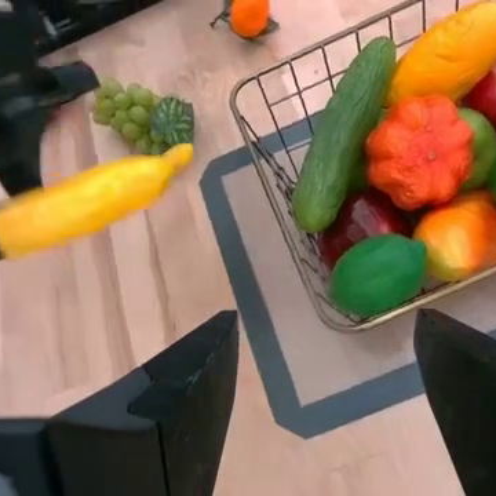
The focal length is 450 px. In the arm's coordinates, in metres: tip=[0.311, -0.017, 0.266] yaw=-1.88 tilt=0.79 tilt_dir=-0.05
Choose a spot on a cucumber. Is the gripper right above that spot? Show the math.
Cucumber: at (343, 113)
Going straight down, the gripper lands at: (381, 404)
Error right in the picture: about -0.006 m
Error up in the picture: about 0.199 m
Picture right, in the arm's axes = (cos(yaw), sin(yaw)) = (cos(-1.88), sin(-1.88)) = (-0.304, -0.953)
Picture up, in the arm's axes = (-sin(yaw), cos(yaw)) = (0.953, -0.304)
Move = error right * picture right + error up * picture up = -0.006 * (-0.304, -0.953) + 0.199 * (0.953, -0.304) = (0.191, -0.055) m
New position = tip + move = (0.311, -0.017) + (0.191, -0.055) = (0.502, -0.072) m
Length of the move = sqrt(0.191^2 + (-0.055)^2) = 0.199 m
Lined up (within 0.02 m)? 0.199 >= 0.02, so no
